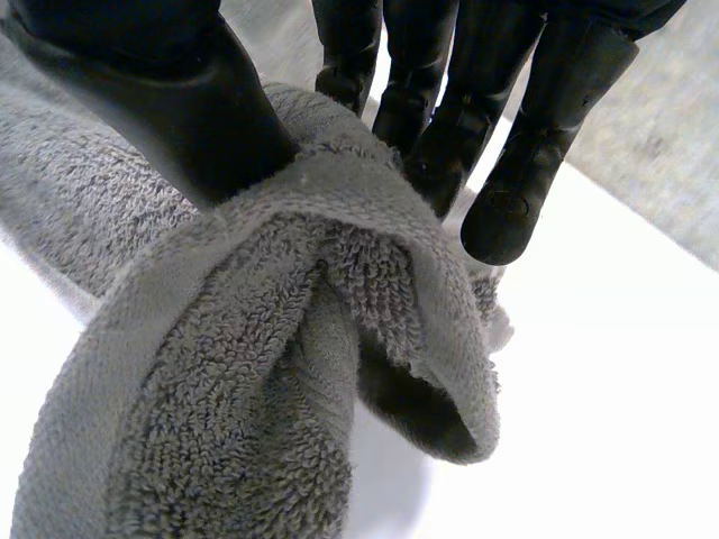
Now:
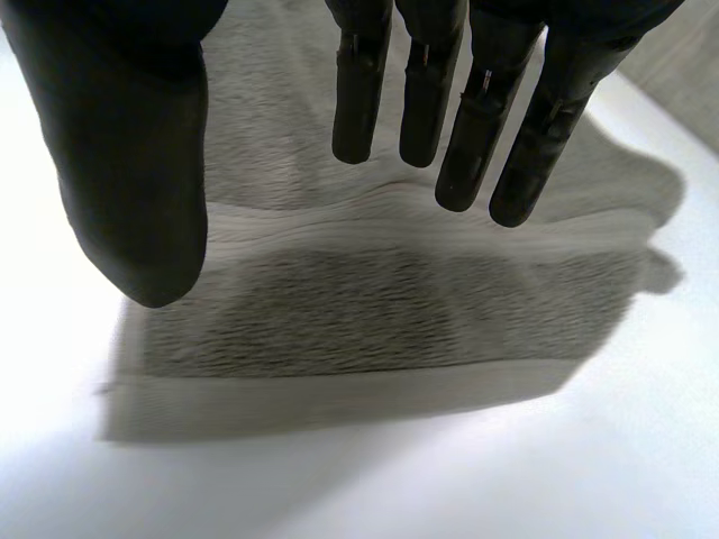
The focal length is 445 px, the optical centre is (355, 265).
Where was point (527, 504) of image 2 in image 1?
out of view
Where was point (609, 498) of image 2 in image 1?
out of view
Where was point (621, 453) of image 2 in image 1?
out of view
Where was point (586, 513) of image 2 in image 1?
out of view
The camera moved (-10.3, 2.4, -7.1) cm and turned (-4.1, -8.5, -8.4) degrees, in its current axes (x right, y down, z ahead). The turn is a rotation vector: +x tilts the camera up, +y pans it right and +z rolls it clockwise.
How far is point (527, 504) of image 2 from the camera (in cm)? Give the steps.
Same point in image 1: out of view, so can't triangulate
Depth ≈ 16.9 cm
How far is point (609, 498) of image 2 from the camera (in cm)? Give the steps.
Same point in image 1: out of view, so can't triangulate
Depth ≈ 18.3 cm
